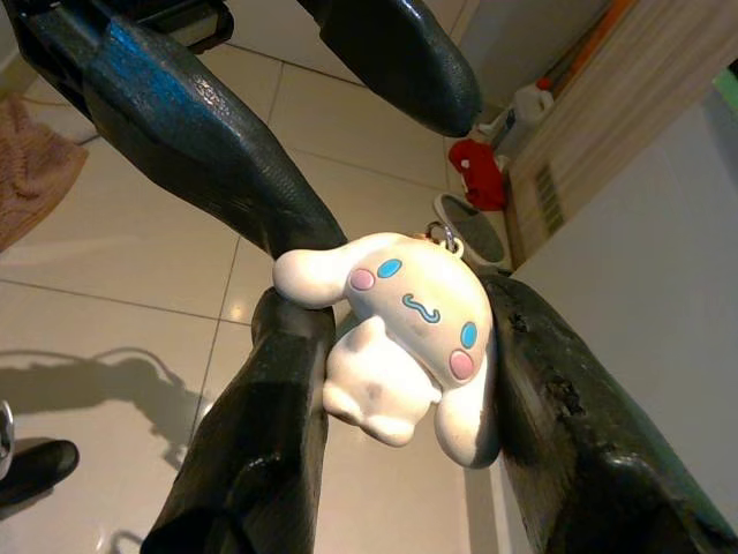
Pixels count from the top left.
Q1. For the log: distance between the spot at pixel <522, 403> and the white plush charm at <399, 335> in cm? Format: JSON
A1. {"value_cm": 2.2}

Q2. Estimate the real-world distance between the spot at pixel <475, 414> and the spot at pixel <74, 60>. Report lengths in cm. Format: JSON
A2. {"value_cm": 9.4}

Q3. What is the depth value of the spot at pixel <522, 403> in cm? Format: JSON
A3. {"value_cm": 6.8}

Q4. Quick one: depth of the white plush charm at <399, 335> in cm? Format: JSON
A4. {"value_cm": 7.8}

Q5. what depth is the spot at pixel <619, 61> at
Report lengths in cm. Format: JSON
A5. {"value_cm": 92.7}

